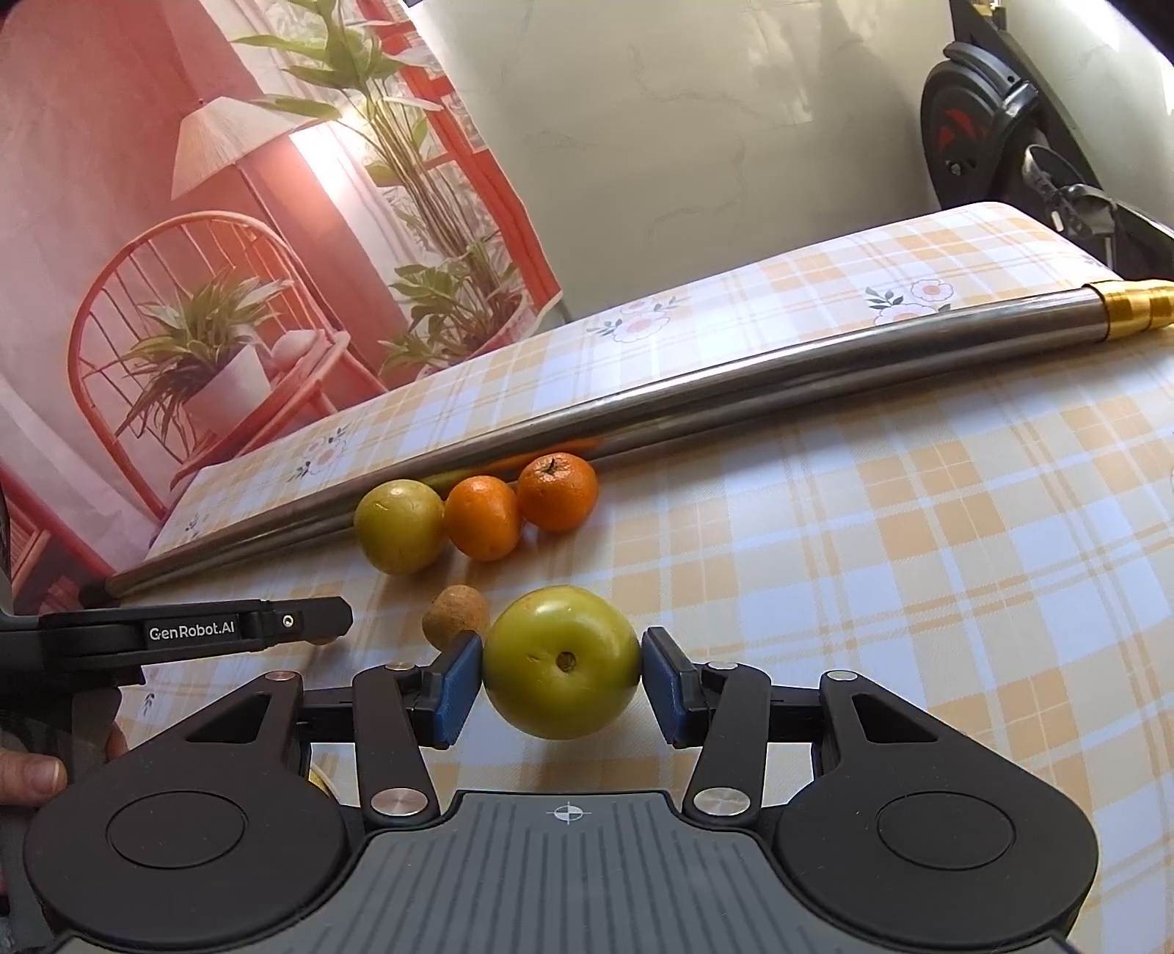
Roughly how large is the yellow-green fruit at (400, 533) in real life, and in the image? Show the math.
True size: about 4.6 cm
Opposite edges: (395, 480), (404, 574)
Size in pixels = sqrt((404 - 395)^2 + (574 - 480)^2) = 94 px
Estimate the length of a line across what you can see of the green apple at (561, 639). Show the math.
True size: about 3.9 cm
Opposite edges: (561, 585), (561, 739)
Size in pixels = 739 - 585 = 154 px
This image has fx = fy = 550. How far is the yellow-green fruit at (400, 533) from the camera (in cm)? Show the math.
Distance from the camera = focal length * true size / size in pixels = 550 * 4.6 / 94 = 26.9 cm
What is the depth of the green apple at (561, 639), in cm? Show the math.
Distance from the camera = focal length * true size / size in pixels = 550 * 3.9 / 154 = 13.9 cm
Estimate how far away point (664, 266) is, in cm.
125.4
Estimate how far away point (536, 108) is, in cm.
98.6
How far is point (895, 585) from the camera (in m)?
0.16
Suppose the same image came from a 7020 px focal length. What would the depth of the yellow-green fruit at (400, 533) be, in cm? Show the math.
Distance from the camera = focal length * true size / size in pixels = 7020 * 4.6 / 94 = 343.5 cm
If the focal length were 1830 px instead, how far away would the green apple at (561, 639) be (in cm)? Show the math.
Distance from the camera = focal length * true size / size in pixels = 1830 * 3.9 / 154 = 46.3 cm
